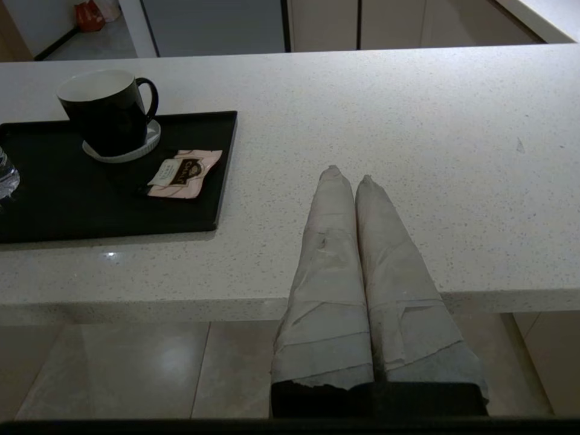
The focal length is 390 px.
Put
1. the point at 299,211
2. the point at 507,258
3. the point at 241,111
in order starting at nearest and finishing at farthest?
1. the point at 507,258
2. the point at 299,211
3. the point at 241,111

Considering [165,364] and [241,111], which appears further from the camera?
[165,364]

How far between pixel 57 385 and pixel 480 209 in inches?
52.60

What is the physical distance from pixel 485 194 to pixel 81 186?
48.9cm

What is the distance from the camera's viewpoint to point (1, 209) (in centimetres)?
47.7

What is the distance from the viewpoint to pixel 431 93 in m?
0.612

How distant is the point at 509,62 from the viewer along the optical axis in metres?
0.677

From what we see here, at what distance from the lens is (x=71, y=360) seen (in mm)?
1286

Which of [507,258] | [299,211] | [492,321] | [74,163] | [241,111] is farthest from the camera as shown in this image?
[492,321]

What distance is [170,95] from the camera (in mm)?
672

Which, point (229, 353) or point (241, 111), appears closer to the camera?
point (241, 111)

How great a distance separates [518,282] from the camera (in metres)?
0.352

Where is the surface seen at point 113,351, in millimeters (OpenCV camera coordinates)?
(-565, 433, 1294)

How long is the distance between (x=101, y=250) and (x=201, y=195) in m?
0.121

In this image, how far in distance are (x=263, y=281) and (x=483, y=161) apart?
32.1 cm

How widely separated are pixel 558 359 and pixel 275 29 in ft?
5.252

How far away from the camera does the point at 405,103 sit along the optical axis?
0.596 meters

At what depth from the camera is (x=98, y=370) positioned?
1.258m

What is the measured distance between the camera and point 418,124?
553 millimetres

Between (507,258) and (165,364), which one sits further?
(165,364)

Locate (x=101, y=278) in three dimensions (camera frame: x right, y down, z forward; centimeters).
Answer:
(-18.5, 6.1, 39.8)

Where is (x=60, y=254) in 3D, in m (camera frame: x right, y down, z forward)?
(-0.240, 0.039, 0.427)

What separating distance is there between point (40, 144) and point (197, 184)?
27.2 cm
